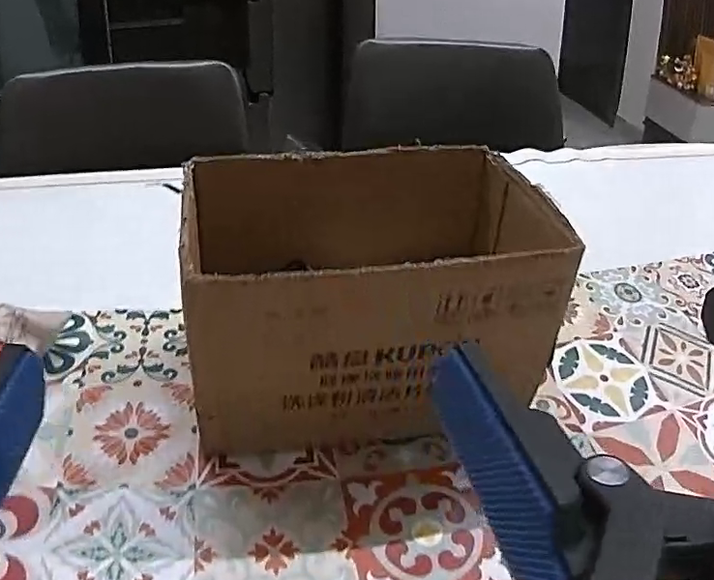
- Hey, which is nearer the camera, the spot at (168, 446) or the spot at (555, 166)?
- the spot at (168, 446)
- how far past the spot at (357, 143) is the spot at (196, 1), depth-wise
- 81.7 centimetres
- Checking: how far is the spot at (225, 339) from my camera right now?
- 31.3 centimetres
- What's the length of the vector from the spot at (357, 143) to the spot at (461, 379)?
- 85.7 centimetres
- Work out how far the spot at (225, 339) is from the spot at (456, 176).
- 22.9 centimetres
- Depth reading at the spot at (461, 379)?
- 12.0 centimetres
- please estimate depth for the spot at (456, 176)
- 44.9 centimetres
